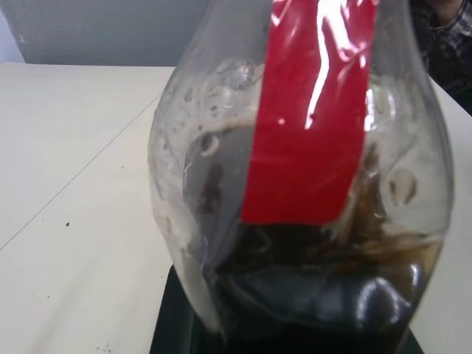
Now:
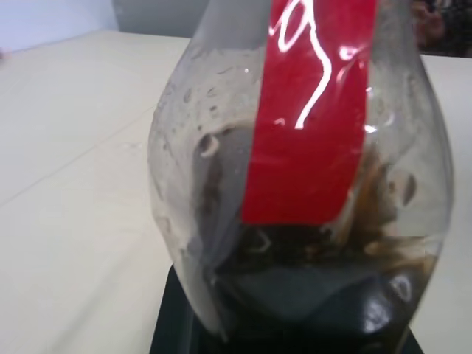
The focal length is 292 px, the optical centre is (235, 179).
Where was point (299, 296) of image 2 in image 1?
on the gripper
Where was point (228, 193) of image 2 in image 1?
moved
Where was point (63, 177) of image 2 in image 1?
out of view
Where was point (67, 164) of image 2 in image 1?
out of view
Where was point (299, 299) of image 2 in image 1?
on the gripper
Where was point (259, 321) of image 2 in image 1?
on the gripper
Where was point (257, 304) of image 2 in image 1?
on the gripper
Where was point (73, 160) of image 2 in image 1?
out of view
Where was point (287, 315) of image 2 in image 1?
on the gripper
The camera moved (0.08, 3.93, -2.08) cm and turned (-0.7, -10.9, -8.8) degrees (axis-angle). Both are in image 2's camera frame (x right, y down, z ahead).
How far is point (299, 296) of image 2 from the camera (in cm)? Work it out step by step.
Same point in image 1: it moves with the camera, so can't triangulate
Estimated depth ≈ 7.0 cm
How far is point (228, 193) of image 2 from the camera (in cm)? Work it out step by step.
Same point in image 1: it moved, so can't triangulate
Estimated depth ≈ 12.0 cm
